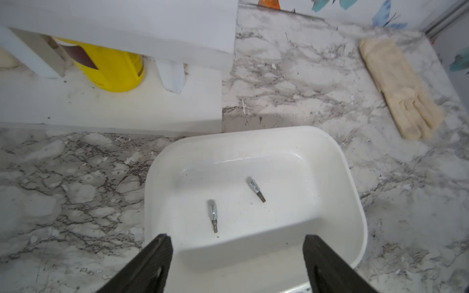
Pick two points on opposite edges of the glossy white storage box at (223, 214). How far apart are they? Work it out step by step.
Real size ~ 24.5 cm
Opposite edges: (144, 222), (360, 202)
Apparent size = sqrt((360 - 144)**2 + (222 - 202)**2) = 217 px
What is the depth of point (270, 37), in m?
0.350
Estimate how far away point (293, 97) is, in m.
0.315
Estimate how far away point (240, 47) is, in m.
0.325
